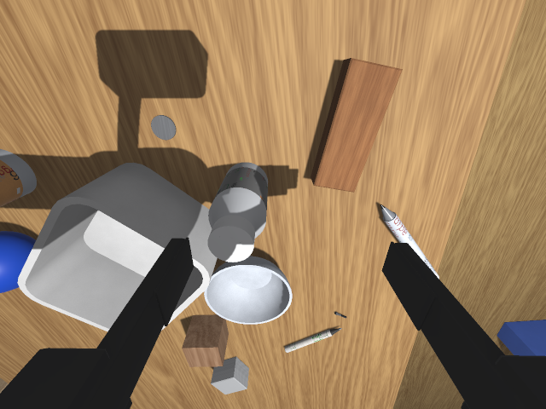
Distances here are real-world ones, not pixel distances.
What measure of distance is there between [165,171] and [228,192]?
0.103 metres

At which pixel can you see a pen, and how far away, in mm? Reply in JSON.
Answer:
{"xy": [310, 340], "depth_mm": 360}

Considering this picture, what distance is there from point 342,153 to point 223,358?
0.321 m

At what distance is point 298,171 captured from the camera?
0.757ft

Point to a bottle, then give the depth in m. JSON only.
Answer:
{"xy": [238, 212], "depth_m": 0.155}

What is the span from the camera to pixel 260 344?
1.244 feet

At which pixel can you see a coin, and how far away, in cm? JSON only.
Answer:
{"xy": [163, 127], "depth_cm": 20.8}

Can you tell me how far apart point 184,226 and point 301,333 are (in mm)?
274

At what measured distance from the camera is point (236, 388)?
38.5 centimetres

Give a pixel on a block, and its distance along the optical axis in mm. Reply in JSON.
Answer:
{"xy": [353, 123], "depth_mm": 186}

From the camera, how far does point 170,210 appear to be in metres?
0.208

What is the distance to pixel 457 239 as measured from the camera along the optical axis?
116.1 cm

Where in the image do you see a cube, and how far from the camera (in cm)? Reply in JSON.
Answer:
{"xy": [206, 341], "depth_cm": 30.7}

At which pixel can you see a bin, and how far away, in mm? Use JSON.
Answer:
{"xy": [108, 254], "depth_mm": 280}

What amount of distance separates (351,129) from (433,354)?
2.198 metres

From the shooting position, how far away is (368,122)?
0.185 meters

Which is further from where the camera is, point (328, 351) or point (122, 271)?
point (328, 351)

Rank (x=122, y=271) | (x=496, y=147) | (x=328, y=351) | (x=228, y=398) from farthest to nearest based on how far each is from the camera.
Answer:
(x=496, y=147), (x=228, y=398), (x=328, y=351), (x=122, y=271)

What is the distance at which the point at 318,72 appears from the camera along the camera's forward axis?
0.619 ft

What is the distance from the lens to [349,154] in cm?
19.8

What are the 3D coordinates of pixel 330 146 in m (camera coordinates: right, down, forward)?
(0.049, -0.050, 0.195)

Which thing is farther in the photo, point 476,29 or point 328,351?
point 328,351

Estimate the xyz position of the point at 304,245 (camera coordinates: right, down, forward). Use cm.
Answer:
(3.8, 5.0, 27.7)
